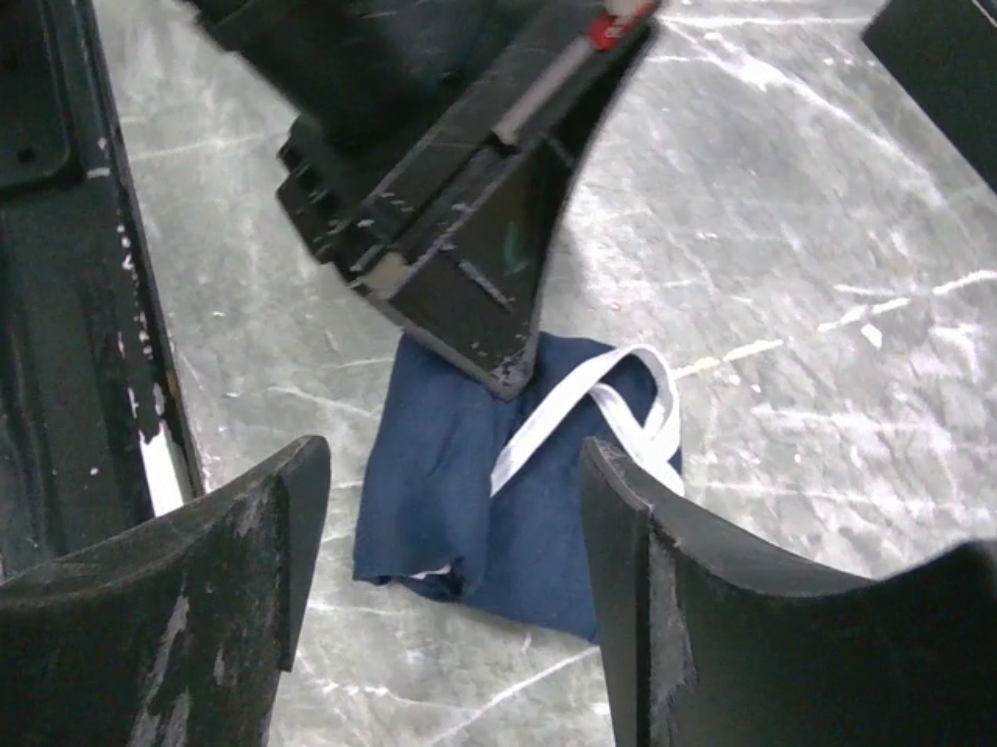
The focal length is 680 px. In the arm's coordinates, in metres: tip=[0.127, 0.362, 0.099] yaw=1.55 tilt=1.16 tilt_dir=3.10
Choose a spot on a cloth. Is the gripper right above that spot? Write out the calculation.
Cloth: pixel (471, 529)
Spot straight below the gripper: (452, 487)
Offset right in the image ≈ 0.006 m
Offset up in the image ≈ -0.012 m
Image right, in the arm's axes = (cos(yaw), sin(yaw)) = (cos(1.55), sin(1.55)) = (0.021, 1.000)
Image up, in the arm's axes = (-sin(yaw), cos(yaw)) = (-1.000, 0.021)
Move = offset right × image right + offset up × image up = 0.006 × (0.021, 1.000) + (-0.012) × (-1.000, 0.021) = (0.012, 0.006) m
New position = tip + move = (0.127, 0.362) + (0.012, 0.006) = (0.139, 0.368) m
Length of the move = √(0.012² + 0.006²) = 0.013 m
Lined up (within 0.02 m)? 0.013 < 0.02, so yes
